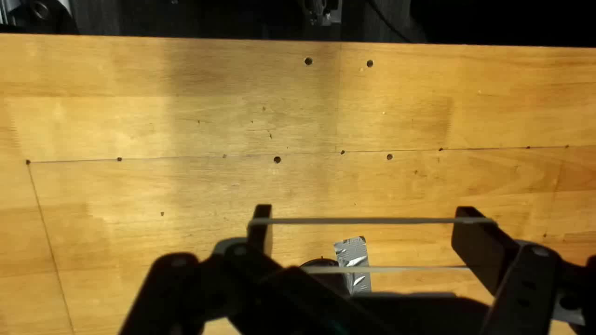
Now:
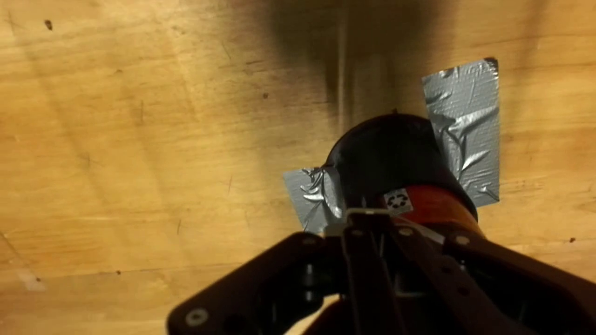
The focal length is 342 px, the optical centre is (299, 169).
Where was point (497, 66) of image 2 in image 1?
[364, 239]
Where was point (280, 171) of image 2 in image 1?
hidden
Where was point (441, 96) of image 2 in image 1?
[342, 250]
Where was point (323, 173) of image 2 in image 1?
hidden
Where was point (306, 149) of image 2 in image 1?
hidden
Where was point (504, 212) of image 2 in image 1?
hidden
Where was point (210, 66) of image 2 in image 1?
[237, 235]
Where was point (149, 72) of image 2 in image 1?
[205, 236]
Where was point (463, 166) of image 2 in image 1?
[354, 284]
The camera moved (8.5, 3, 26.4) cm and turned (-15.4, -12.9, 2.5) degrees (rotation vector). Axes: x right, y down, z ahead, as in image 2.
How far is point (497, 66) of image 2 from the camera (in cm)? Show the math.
Match in image 1: (364, 239)
Lens distortion: small
With the camera's turn undone = (364, 239) rotated by (15.4, 12.9, -2.5) degrees = (448, 143)
Parallax in y = 143 - 66 = 77 px
Pixels from centre = 143 - 169 = -26 px
Depth = (focal length * move down - pixels from centre * move ahead) / parallax = (342 * 3 - (-26) * 26.4) / 77 = (1026 - (-686.4)) / 77 = 1712.4 / 77 = 22.2 cm
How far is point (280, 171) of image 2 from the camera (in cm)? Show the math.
Match in image 1: hidden, so can't triangulate
Depth by eye: about 27.2 cm
